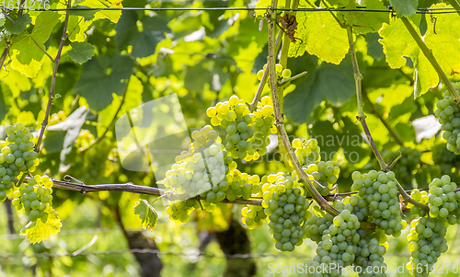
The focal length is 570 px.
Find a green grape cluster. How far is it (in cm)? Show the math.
Position in the image: (206, 175)
Opposite edges: (166, 189), (235, 164)
Apparent size = √((235 − 166)² + (189 − 164)²) = 73 px
Actual size ≈ 11.6 cm
Distance from the camera = focal length × actual size / apparent size = 570 × 11.6 / 73 = 90.6 cm
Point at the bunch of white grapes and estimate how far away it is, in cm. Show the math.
Position in the image: (285, 211)
Opposite edges: (280, 173), (291, 250)
Apparent size = √((291 − 280)² + (250 − 173)²) = 78 px
Actual size ≈ 12.0 cm
Distance from the camera = focal length × actual size / apparent size = 570 × 12.0 / 78 = 87.7 cm
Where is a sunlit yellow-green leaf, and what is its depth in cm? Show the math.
Position in the image: (42, 228)
Opposite edges: (26, 236), (60, 220)
Apparent size = √((60 − 26)² + (236 − 220)²) = 38 px
Actual size ≈ 6.4 cm
Distance from the camera = focal length × actual size / apparent size = 570 × 6.4 / 38 = 96.0 cm
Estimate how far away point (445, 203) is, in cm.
85.3
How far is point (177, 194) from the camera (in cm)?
90.8
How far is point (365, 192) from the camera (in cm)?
86.7
